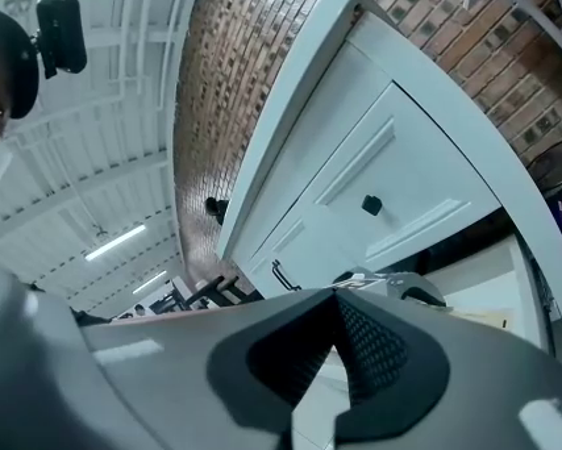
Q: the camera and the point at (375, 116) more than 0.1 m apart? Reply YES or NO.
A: YES
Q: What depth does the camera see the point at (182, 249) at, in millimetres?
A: 4351 mm
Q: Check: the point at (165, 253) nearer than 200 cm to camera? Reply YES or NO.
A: NO
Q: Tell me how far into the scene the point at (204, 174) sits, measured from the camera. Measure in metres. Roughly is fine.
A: 1.90 m
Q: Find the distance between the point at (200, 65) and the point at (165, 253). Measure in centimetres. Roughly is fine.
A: 388 cm
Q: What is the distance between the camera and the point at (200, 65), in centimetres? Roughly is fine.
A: 121 cm
